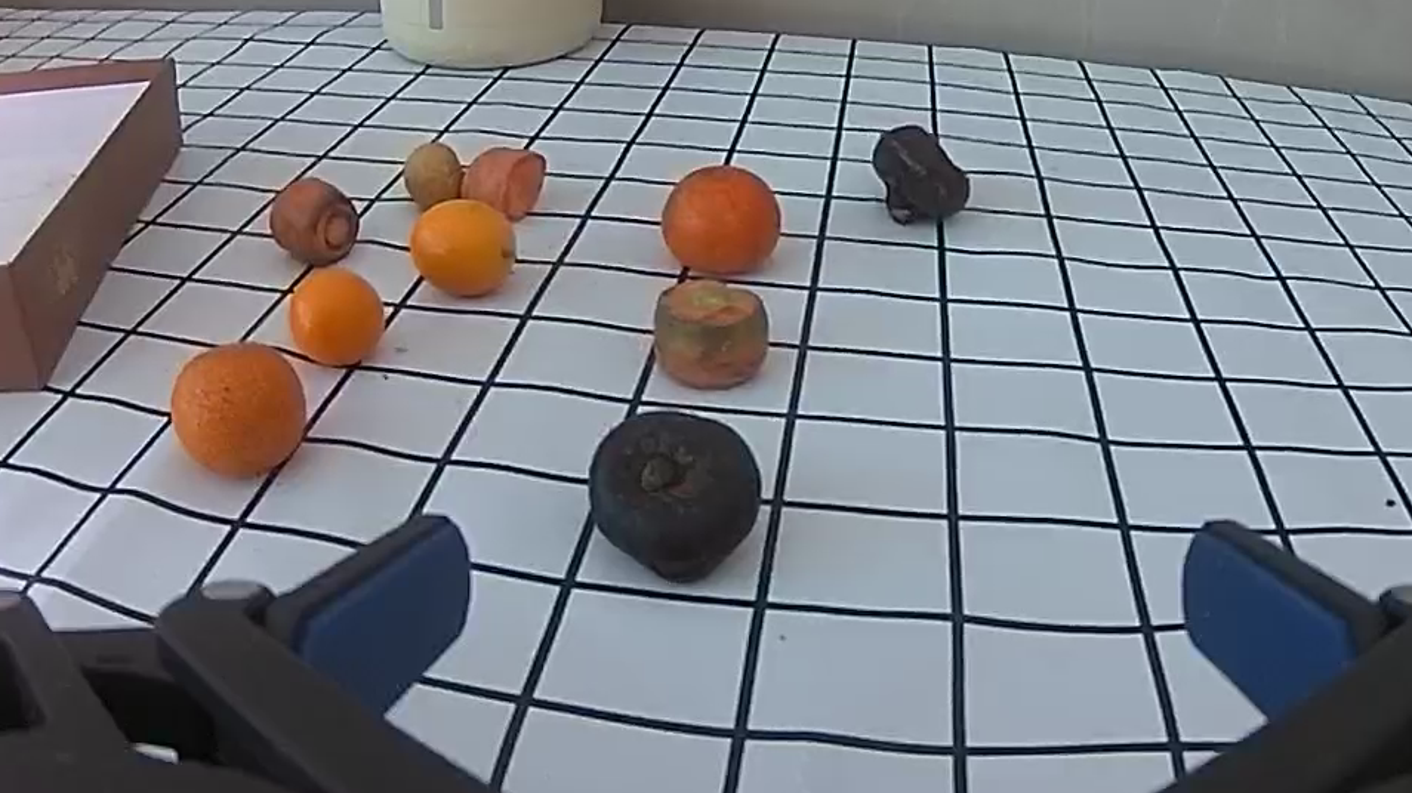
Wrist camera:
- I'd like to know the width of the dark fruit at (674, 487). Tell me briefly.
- It's about 4.3 cm across.
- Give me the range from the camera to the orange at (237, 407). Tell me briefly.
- Close to 26.3 cm.
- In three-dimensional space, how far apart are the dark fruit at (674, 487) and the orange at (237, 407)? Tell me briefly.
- Around 12.2 cm, point to point.
